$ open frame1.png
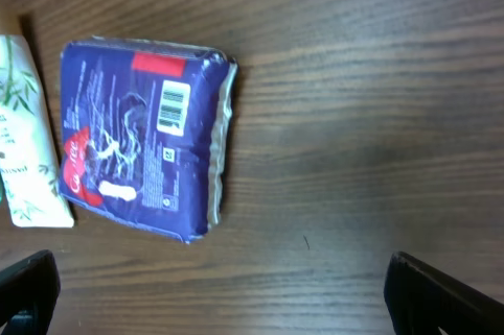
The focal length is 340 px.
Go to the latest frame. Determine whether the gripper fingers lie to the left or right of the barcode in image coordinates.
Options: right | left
right
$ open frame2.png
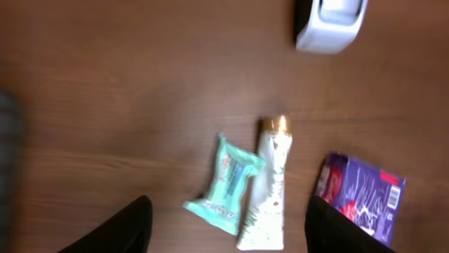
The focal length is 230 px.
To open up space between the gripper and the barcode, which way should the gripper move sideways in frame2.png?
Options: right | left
left
